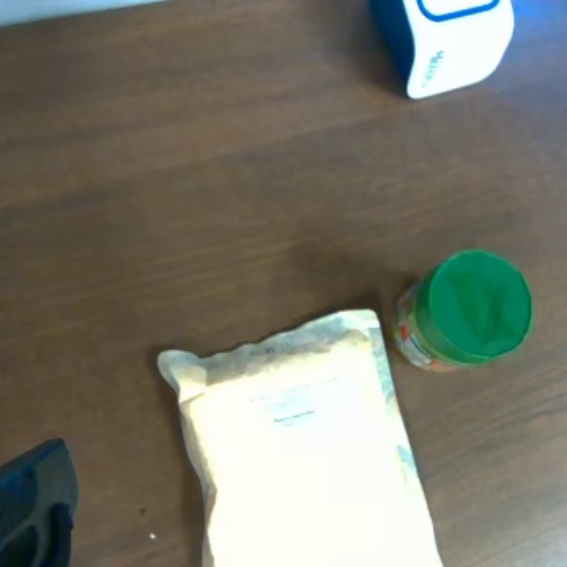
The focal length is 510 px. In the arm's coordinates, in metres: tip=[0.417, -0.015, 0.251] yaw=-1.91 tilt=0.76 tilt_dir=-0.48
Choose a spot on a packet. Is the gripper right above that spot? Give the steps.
Packet: pixel (296, 443)
Going straight down, the gripper lands at: (279, 446)
Offset right in the image ≈ 0.011 m
Offset up in the image ≈ 0.002 m
Image right, in the arm's axes = (cos(yaw), sin(yaw)) = (cos(-1.91), sin(-1.91)) = (-0.333, -0.943)
Image up, in the arm's axes = (-sin(yaw), cos(yaw)) = (0.943, -0.333)
Move = offset right × image right + offset up × image up = 0.011 × (-0.333, -0.943) + 0.002 × (0.943, -0.333) = (-0.002, -0.011) m
Target = tip + move = (0.417, -0.015) + (-0.002, -0.011) = (0.415, -0.026) m
Distance to move = √((-0.002)² + (-0.011)²) = 0.011 m
Lined up (within 0.02 m)? 0.011 < 0.02, so yes
